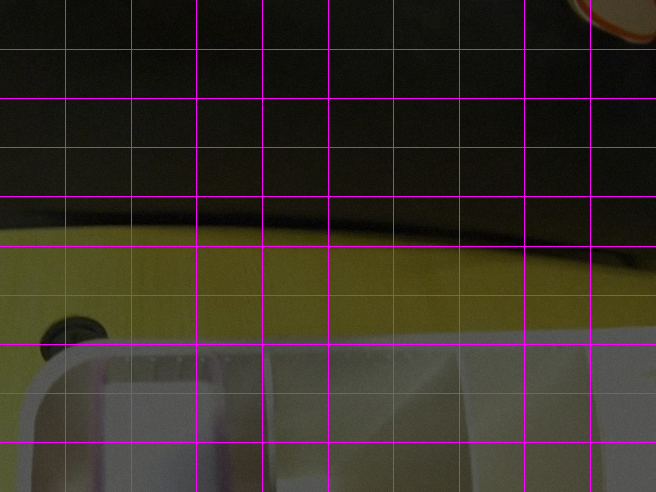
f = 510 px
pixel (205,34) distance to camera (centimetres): 25.4
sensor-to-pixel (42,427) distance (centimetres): 12.2
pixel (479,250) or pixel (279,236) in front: pixel (279,236)
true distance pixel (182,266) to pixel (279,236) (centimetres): 9.8
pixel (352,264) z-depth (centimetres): 46.7
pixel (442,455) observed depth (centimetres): 20.2
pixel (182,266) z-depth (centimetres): 40.7
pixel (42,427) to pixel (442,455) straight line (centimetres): 16.8
